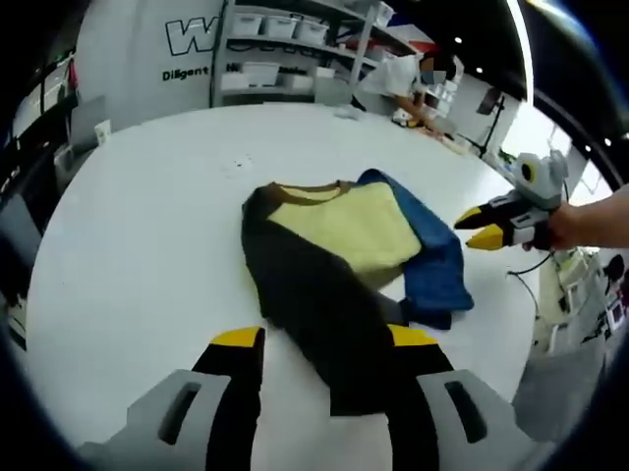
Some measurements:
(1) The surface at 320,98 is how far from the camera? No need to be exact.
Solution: 75 inches.
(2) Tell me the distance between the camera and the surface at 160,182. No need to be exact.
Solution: 11 inches.
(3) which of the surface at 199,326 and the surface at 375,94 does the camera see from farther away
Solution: The surface at 375,94.
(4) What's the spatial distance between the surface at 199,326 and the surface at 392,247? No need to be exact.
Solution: 9 inches.
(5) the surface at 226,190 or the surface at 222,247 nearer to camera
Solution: The surface at 222,247.
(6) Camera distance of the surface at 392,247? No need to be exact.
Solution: 9 inches.
